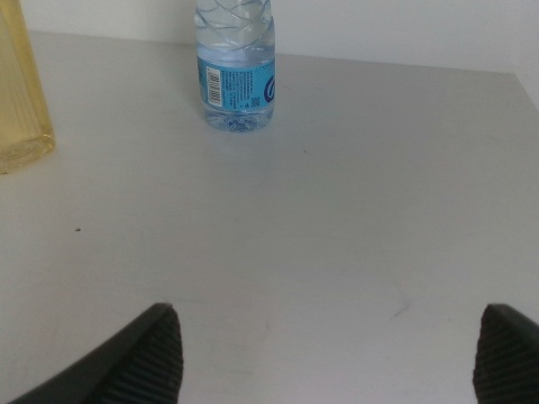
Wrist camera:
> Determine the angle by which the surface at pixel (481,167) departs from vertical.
90°
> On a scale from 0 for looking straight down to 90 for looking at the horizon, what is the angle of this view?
54°
